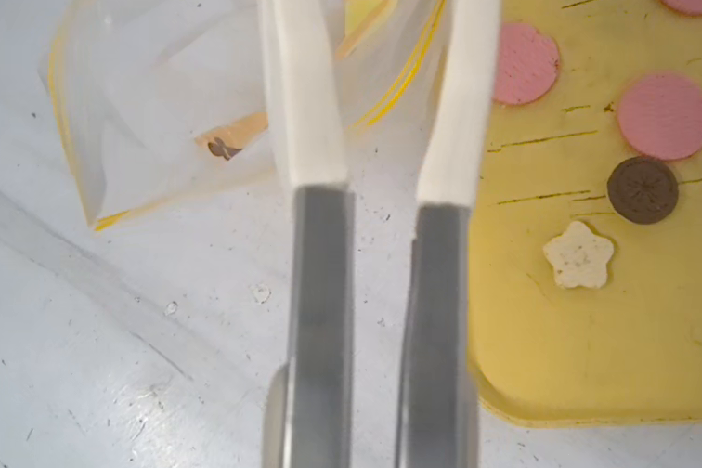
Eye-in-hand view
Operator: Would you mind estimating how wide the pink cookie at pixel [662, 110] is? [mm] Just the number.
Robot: 43
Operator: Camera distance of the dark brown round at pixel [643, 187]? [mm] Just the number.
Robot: 294
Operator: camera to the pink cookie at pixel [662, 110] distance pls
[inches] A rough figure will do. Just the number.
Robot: 12
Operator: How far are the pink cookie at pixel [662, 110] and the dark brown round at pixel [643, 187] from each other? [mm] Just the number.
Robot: 40
